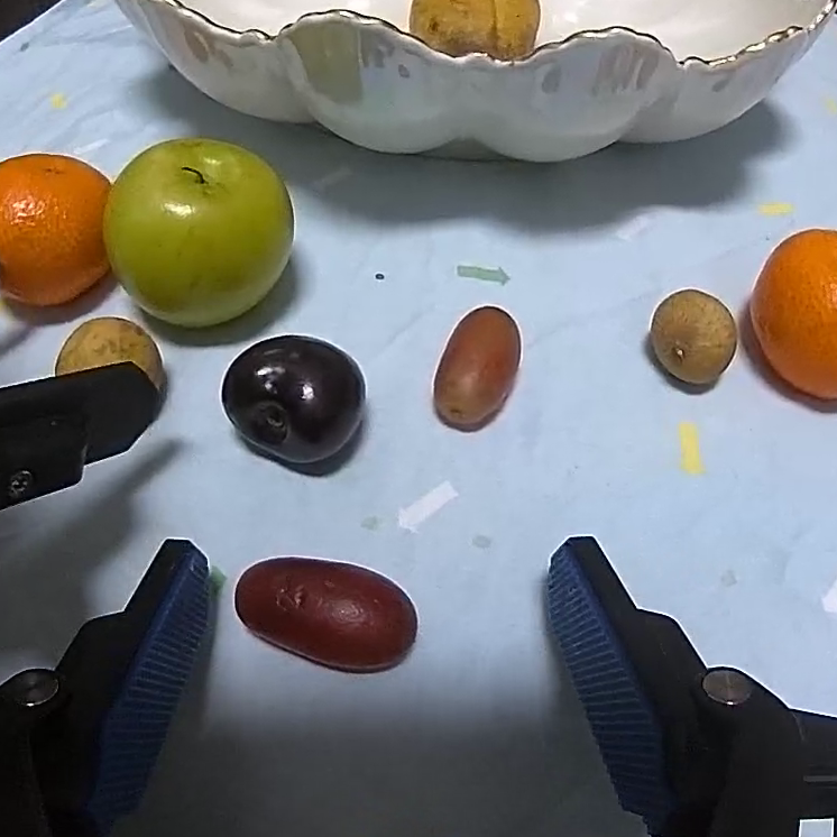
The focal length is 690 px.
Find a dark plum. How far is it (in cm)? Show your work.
Pixel: (293, 397)
Opposite edges: (247, 348), (347, 448)
Size in pixels = √((347 − 247)² + (448 − 348)²) = 141 px
Real size ≈ 2.9 cm
Depth = focal length × real size / size in pixels = 690 × 2.9 / 141 = 14.2 cm
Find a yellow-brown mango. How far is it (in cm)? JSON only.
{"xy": [472, 8], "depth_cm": 21.8}
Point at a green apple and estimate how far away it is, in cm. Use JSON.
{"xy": [198, 230], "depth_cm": 14.8}
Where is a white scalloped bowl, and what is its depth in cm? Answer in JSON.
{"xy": [590, 122], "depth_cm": 16.2}
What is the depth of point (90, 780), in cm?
6.2
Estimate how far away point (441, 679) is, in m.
0.12
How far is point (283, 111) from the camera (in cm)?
19.8
